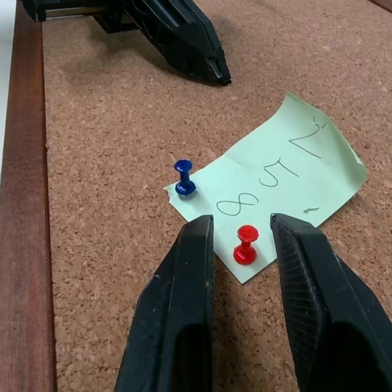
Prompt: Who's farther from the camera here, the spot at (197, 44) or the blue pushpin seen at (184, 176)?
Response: spot at (197, 44)

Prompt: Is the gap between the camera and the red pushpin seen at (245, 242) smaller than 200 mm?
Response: Yep

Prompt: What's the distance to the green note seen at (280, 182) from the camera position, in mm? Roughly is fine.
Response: 131

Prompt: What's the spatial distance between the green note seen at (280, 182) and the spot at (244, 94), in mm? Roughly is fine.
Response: 67

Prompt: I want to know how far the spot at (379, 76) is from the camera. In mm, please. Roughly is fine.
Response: 183

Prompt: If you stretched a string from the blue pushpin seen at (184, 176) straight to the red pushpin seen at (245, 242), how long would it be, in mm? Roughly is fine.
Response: 35

